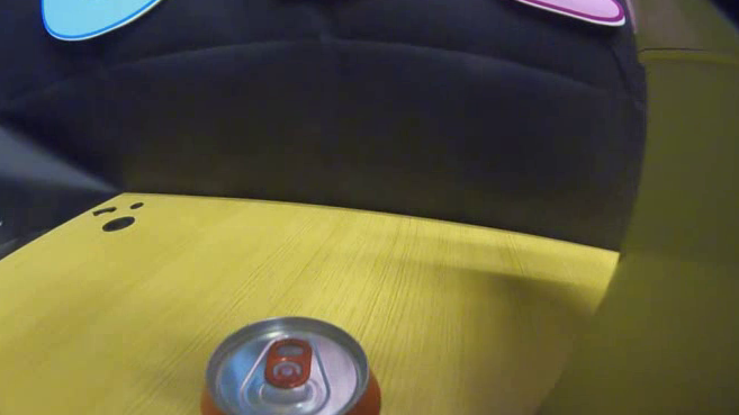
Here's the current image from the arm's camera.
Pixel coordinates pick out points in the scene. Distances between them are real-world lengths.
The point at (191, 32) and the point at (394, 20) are 0.24 metres apart.
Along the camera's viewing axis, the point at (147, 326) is 0.25 metres out.
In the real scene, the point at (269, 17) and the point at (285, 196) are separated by 0.29 metres, point to point.
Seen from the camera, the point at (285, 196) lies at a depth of 0.52 metres.
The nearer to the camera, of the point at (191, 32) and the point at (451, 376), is the point at (451, 376).
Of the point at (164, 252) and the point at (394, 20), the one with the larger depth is the point at (164, 252).
